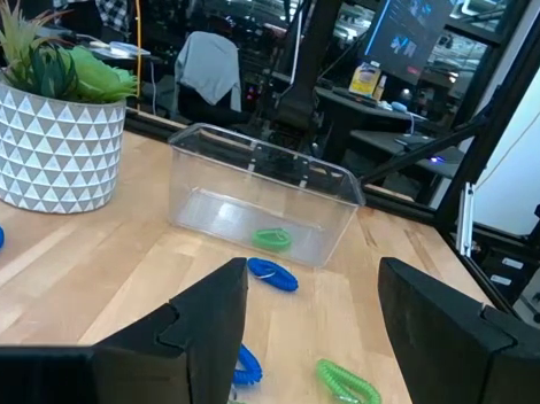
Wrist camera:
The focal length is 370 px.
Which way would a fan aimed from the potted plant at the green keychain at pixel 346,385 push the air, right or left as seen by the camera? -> Right.
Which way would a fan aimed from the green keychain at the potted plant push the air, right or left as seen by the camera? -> Left.
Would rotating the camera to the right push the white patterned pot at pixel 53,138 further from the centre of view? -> Yes.
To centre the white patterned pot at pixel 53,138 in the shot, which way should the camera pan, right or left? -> Left.
